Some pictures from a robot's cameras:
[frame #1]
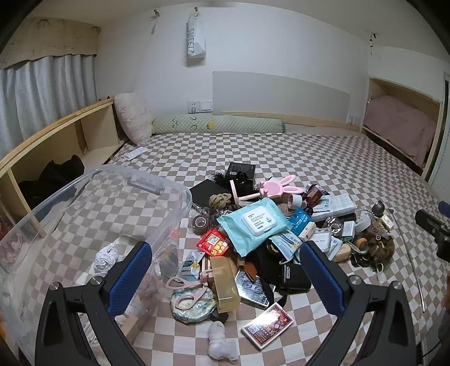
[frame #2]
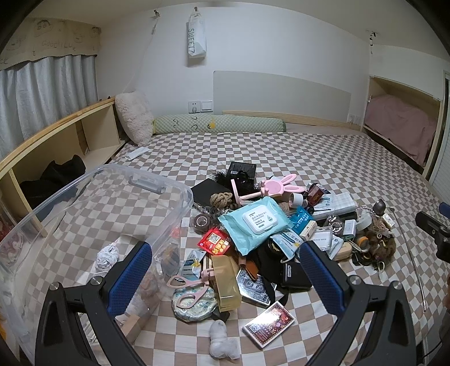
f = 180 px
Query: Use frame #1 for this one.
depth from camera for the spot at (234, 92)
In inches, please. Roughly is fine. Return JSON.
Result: {"result_in": 44}
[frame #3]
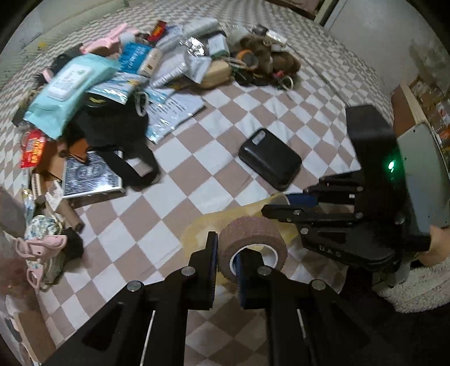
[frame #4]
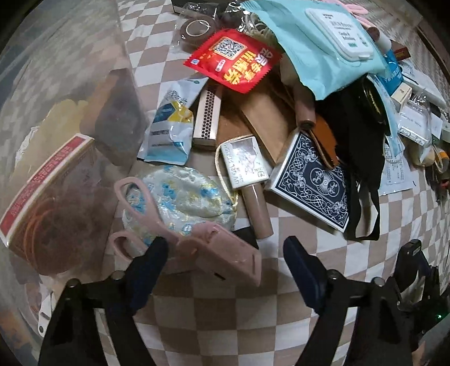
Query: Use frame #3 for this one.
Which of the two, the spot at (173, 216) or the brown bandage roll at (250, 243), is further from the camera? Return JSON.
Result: {"result": "spot at (173, 216)"}
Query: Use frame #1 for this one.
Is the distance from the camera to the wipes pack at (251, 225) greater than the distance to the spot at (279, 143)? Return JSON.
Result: {"result": false}
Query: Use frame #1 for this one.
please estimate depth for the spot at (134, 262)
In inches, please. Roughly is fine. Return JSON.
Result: {"result_in": 3}
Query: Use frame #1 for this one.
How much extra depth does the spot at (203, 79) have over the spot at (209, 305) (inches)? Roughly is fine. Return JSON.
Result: {"result_in": 30}
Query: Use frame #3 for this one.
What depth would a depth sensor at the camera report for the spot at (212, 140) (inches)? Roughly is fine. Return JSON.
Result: {"result_in": 9}
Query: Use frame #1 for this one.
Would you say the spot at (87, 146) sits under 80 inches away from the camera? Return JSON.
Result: {"result": true}
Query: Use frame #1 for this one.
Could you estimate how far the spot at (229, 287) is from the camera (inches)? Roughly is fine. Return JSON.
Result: {"result_in": 11}
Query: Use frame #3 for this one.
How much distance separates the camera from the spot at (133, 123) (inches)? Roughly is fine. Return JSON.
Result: {"result_in": 8}
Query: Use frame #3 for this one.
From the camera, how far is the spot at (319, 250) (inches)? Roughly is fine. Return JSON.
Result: {"result_in": 5}
